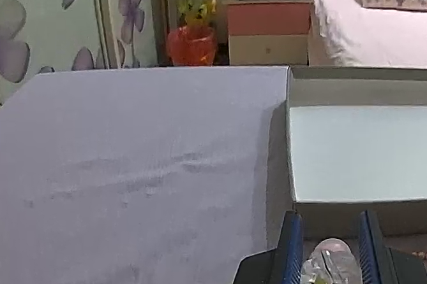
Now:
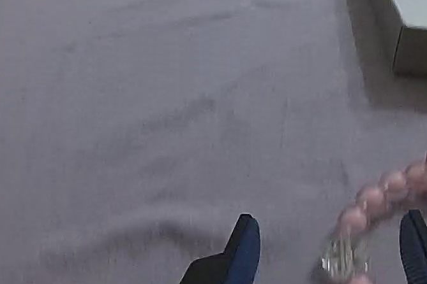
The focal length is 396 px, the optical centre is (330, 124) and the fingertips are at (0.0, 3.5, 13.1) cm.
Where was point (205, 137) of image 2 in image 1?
out of view
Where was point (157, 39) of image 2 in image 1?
[100, 207]
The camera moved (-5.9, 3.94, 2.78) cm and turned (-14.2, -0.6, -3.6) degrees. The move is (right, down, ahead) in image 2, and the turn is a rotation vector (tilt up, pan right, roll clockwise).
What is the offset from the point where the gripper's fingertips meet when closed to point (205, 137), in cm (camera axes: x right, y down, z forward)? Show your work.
In image 1: out of view, so can't triangulate
Depth ≈ 18.2 cm
Right of the camera ≈ -6.0 cm
Down from the camera ≈ 0.6 cm
Offset = (right, down, depth) - fingertips = (-6.0, 0.6, 18.2) - (0.0, 3.5, 13.1) = (-6.0, -2.9, 5.1) cm
Between the fingers? no
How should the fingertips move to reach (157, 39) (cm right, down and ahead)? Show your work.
In image 1: (100, 207)
Lens distortion: too large to triangulate
Depth ≈ 23.4 cm
Right of the camera ≈ -11.1 cm
Down from the camera ≈ -5.5 cm
Offset = (right, down, depth) - fingertips = (-11.1, -5.5, 23.4) - (0.0, 3.5, 13.1) = (-11.1, -9.0, 10.3) cm
Between the fingers? no
